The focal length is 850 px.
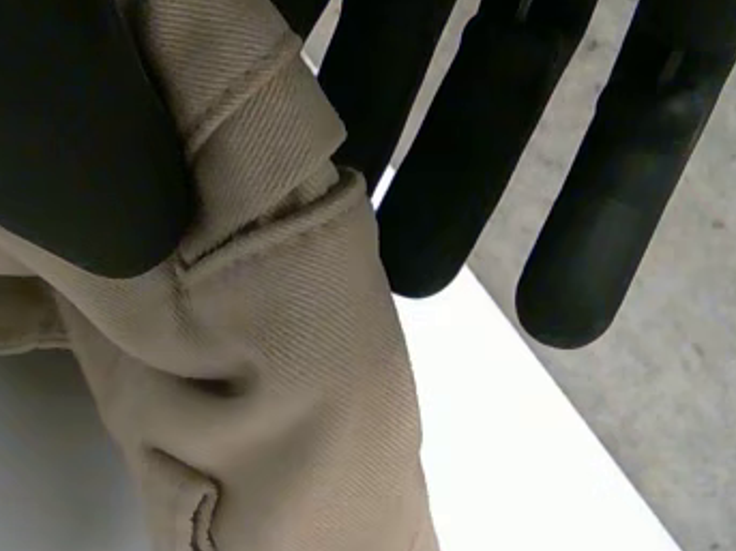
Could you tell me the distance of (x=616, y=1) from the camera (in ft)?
1.818

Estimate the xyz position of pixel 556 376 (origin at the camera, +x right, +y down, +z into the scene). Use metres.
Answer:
(0.127, 0.069, 0.581)

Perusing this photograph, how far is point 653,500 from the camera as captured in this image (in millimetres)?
560

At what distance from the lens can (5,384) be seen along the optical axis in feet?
0.673

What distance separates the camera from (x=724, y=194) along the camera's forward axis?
53.5 cm

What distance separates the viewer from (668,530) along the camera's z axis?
554 millimetres

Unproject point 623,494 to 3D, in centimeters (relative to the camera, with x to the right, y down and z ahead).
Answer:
(15.5, 13.4, 52.2)

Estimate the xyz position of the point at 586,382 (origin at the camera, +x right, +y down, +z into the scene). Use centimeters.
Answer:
(14.5, 7.2, 57.4)

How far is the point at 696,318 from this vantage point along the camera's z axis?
546 mm

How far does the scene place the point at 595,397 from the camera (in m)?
0.572

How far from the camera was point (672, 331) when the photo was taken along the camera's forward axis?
0.551 metres

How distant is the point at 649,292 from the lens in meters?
0.556
